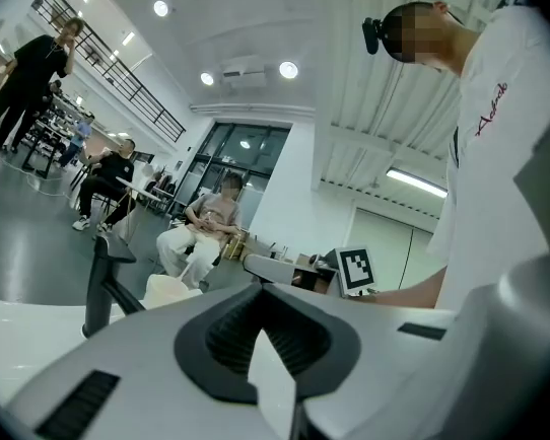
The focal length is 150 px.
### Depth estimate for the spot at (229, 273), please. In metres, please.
2.286 m.

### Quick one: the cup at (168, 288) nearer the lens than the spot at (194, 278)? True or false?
True.

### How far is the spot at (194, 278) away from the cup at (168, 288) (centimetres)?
79.9 cm.

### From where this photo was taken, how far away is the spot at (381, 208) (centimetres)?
340.3 cm.

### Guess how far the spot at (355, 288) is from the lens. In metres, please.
0.182 m.

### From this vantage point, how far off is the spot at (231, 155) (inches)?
191.6 in.

